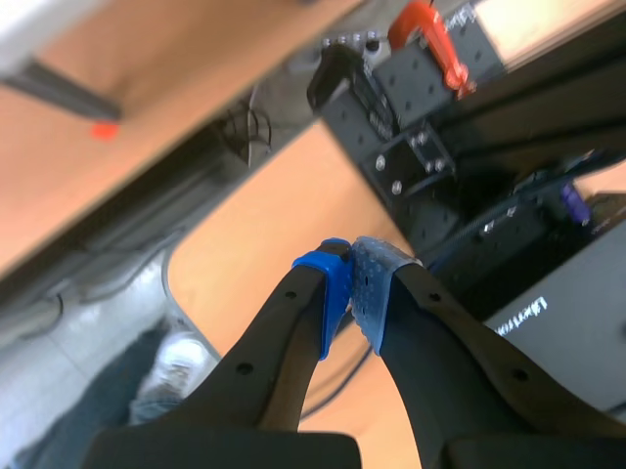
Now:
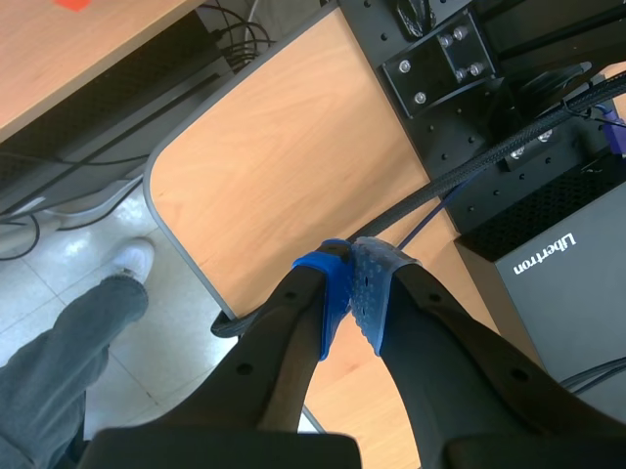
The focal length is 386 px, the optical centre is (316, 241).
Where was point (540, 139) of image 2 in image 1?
[507, 214]
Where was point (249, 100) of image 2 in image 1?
[250, 199]
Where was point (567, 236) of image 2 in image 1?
[539, 300]
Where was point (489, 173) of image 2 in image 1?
[467, 244]
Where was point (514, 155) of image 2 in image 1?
[486, 228]
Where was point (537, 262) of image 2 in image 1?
[514, 326]
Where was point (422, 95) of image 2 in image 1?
[398, 184]
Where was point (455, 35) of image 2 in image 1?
[419, 138]
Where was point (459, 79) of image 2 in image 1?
[428, 171]
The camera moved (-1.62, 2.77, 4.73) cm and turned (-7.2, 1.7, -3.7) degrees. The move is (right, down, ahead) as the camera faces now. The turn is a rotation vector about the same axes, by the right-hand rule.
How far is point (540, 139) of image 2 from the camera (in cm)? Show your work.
Same point in image 1: (507, 214)
Lens distortion: small
Corrected for the turn = (507, 214) rotated by (7.2, -1.7, 3.7) degrees = (499, 177)
Disparity in x = 499 − 540 = -41 px
Pixels from centre = 499 − 316 = 183 px
Depth = (focal length × move right − pixels from centre × move ahead) ÷ disparity = (386 × (-1.62) − 183 × 4.73) ÷ (-41) = (-625.32 − 865.59) ÷ (-41) = -1490.91 ÷ (-41) = 36.4 cm
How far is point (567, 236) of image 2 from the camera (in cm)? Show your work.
Same point in image 1: (539, 300)
Lens distortion: small
Corrected for the turn = (539, 300) rotated by (7.2, -1.7, 3.7) degrees = (519, 264)
Disparity in x = 519 − 567 = -48 px
Pixels from centre = 519 − 316 = 203 px
Depth = (focal length × move right − pixels from centre × move ahead) ÷ disparity = (386 × (-1.62) − 203 × 4.73) ÷ (-48) = (-625.32 − 960.19) ÷ (-48) = -1585.51 ÷ (-48) = 33.0 cm
